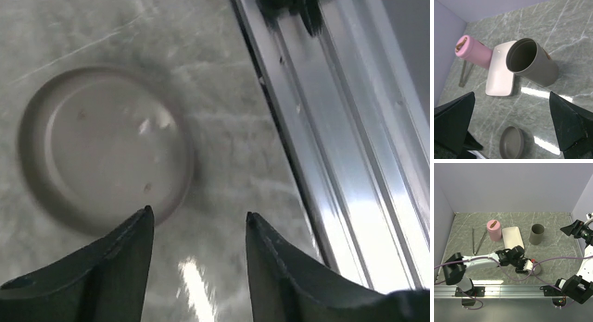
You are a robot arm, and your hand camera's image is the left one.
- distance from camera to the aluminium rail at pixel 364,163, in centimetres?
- 24.1 centimetres
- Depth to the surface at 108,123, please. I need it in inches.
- 10.1 inches
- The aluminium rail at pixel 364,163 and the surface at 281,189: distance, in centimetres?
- 5.8 centimetres
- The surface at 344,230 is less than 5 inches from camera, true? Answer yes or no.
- no
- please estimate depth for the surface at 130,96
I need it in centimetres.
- 25.6 centimetres
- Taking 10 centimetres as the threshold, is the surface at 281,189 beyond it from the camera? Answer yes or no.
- yes
